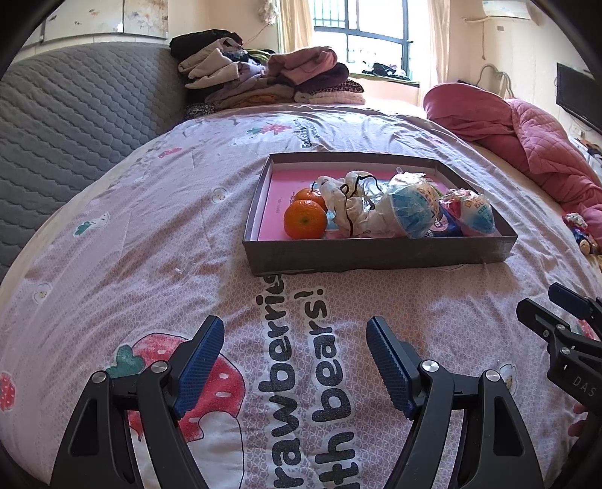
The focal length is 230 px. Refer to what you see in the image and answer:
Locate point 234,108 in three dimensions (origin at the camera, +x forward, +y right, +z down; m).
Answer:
(0.982, -0.325, -0.765)

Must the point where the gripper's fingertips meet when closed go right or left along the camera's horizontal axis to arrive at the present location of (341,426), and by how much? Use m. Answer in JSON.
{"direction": "right", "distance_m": 0.026}

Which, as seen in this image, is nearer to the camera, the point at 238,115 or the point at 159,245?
the point at 159,245

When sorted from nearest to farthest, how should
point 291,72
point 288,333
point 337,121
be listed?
point 288,333 → point 337,121 → point 291,72

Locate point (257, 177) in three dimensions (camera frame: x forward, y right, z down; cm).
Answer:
(33.7, -6.2, -12.3)

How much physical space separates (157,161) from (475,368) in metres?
0.64

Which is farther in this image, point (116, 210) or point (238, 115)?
point (238, 115)

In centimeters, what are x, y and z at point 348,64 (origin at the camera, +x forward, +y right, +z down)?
(213.4, 64.2, -245.6)

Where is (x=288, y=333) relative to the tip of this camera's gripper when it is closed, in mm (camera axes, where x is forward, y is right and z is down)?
(22, -6, 17)

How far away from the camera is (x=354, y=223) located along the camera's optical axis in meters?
0.19

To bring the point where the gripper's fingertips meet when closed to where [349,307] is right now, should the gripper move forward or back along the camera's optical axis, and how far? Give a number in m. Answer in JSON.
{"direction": "forward", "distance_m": 0.038}

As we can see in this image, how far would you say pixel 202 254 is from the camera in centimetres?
21.9

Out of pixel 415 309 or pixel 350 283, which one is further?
pixel 350 283

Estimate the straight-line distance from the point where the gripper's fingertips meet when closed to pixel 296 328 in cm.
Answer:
2.9

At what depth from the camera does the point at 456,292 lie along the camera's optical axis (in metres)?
0.17

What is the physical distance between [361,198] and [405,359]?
5.72 inches

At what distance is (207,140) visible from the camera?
509mm

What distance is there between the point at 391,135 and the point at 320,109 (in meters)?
0.37

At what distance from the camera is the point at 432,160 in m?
0.34

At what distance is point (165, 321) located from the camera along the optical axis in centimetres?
15.9

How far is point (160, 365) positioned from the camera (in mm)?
69

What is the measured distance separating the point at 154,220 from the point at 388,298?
11.44 inches

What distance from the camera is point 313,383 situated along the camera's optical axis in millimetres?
127

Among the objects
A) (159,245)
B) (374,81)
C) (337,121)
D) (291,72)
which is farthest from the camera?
(374,81)

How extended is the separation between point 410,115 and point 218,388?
917 millimetres

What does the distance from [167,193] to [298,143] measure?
28.7 cm

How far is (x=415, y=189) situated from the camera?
0.506 feet
